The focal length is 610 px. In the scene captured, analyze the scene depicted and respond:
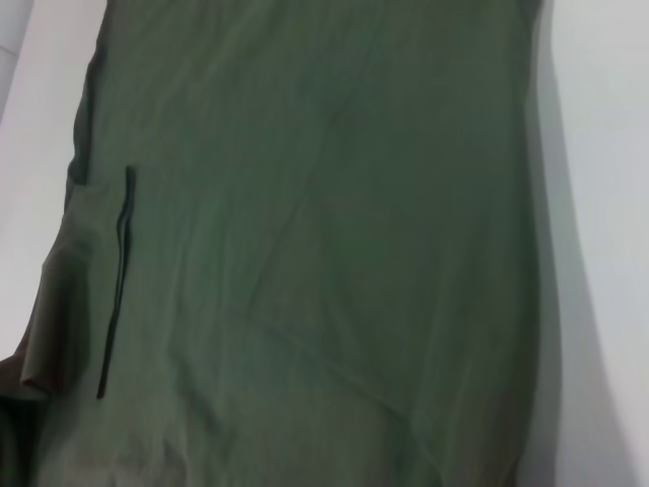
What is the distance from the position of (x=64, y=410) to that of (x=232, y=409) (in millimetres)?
208

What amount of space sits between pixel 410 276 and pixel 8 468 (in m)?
0.389

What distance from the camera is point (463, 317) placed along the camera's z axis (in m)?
0.232

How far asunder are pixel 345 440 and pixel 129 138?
362 millimetres

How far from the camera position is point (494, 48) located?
25.9cm

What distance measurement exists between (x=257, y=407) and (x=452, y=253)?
0.126 m

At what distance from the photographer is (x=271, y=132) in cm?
36.1

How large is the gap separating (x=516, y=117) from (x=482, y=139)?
0.016m

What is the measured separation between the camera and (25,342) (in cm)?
51.6

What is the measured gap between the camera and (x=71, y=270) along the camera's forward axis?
50.4 cm

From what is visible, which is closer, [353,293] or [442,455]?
[442,455]

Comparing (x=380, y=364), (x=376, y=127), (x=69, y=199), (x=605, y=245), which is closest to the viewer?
(x=605, y=245)

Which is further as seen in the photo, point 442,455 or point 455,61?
point 455,61

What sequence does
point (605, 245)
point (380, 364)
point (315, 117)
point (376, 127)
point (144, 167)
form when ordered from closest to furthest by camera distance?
point (605, 245), point (380, 364), point (376, 127), point (315, 117), point (144, 167)

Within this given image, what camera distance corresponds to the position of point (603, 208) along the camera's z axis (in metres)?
0.211

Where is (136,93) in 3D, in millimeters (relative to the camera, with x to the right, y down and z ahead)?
(-169, -133, 540)

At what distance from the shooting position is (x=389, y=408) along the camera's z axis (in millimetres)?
243

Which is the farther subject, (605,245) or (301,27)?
(301,27)

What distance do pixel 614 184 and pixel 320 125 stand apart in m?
0.161

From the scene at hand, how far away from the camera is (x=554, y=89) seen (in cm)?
23.7

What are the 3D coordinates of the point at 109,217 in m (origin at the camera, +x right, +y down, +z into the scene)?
(-0.175, -0.023, 0.489)

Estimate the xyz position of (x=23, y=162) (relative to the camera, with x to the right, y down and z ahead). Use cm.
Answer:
(-37.4, -10.2, 75.8)

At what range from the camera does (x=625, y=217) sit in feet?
0.672
